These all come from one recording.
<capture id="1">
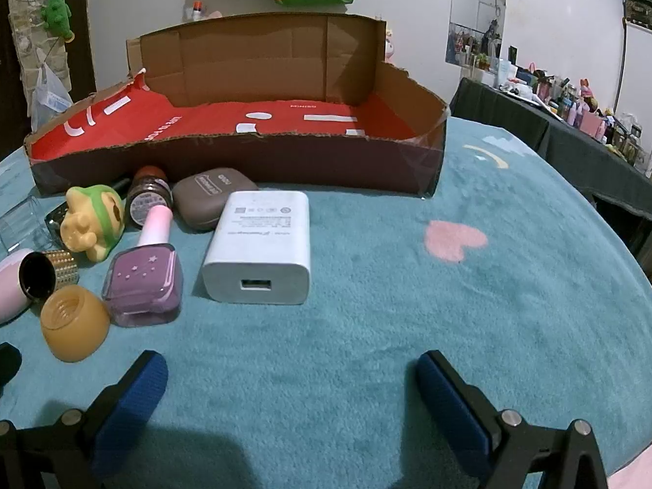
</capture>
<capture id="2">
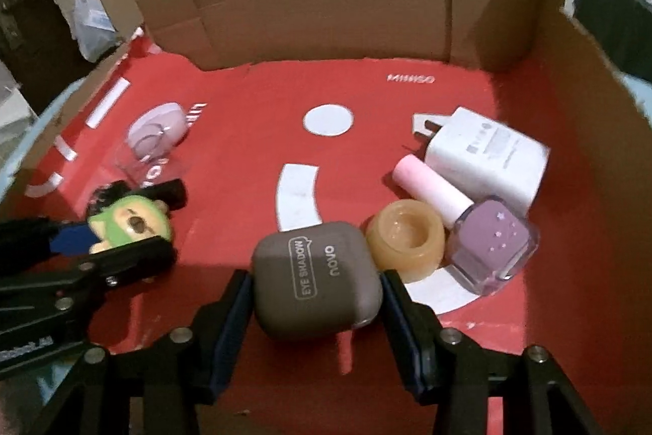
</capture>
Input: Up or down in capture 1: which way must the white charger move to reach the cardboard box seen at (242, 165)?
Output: Up
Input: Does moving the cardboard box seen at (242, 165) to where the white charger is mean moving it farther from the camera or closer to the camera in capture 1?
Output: Closer
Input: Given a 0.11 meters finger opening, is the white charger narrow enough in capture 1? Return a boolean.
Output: True
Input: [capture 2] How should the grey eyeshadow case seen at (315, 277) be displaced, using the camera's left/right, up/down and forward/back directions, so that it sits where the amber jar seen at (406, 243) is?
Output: Right: 0.038 meters, up: 0.010 meters, forward: 0.014 meters
